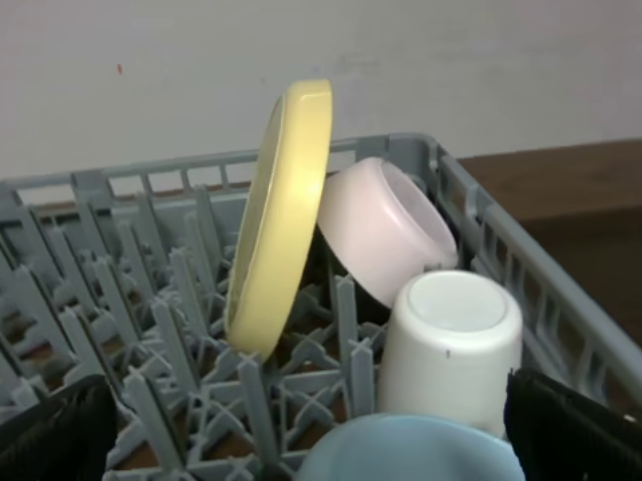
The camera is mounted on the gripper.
Query: Relative to the camera, is the plate at [281, 213] nearer than the blue bowl at [411, 453]? True or false?
Result: false
Query: What is the direct line distance between the blue bowl at [411, 453] and the plate at [281, 213]?
Result: 110 millimeters
Query: how far apart the spot at pixel [615, 253] and the spot at pixel [127, 194]
Result: 498 millimeters
Query: the depth at the spot at pixel [615, 253]?
Result: 402 millimeters
Query: Where along the depth axis is the spot at pixel [400, 102], counting from the camera?
Result: 582 millimeters
Query: What's the camera's distance to the spot at pixel [638, 214]?
Result: 451 millimeters
